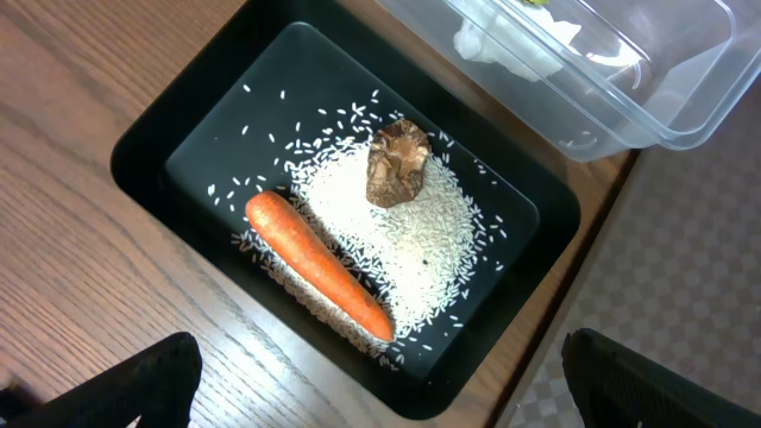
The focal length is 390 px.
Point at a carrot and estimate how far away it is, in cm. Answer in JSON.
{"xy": [278, 224], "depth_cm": 25.3}
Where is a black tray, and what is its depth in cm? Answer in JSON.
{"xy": [183, 150], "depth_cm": 28.4}
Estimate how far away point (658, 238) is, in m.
0.299
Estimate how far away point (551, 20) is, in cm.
29.6
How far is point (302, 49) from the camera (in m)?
0.296
